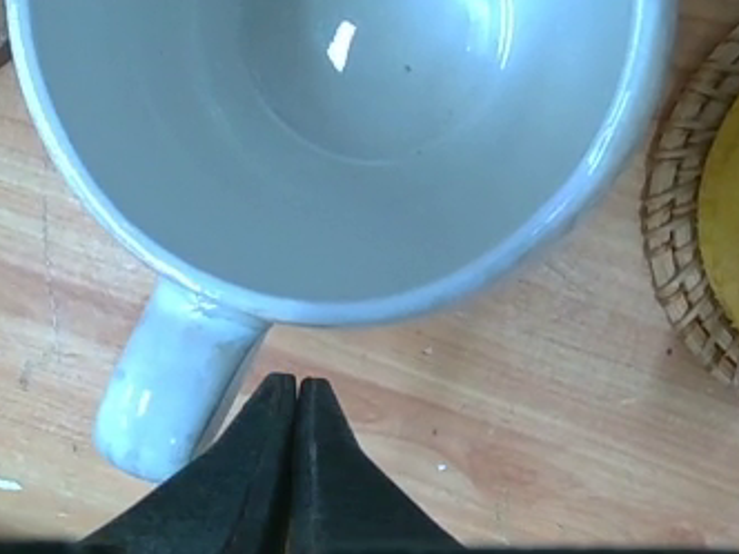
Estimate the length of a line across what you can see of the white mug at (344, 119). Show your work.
True size ≈ 7.5 cm
Opposite edges: (34, 119), (646, 119)
Size in pixels = 646 - 34 = 612 px
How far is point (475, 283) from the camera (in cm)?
11.0
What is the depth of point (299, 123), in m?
0.19
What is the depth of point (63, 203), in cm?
20.9
